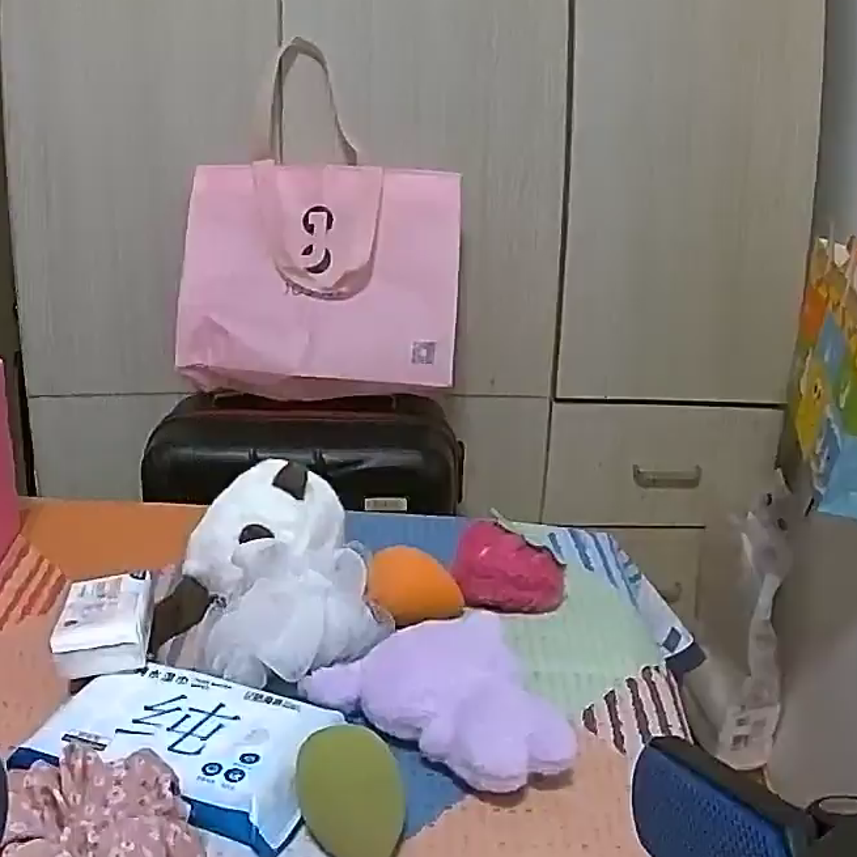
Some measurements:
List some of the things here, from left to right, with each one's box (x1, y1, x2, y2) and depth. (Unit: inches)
- small white box: [50, 572, 153, 680], 16.9 in
- black suitcase: [141, 394, 463, 514], 41.6 in
- pink tote bag: [175, 38, 461, 400], 41.9 in
- panda plush toy: [183, 459, 344, 599], 18.9 in
- purple plush toy: [302, 611, 577, 793], 15.5 in
- orange plush toy: [366, 546, 464, 628], 18.7 in
- red strawberry plush: [451, 521, 565, 614], 19.4 in

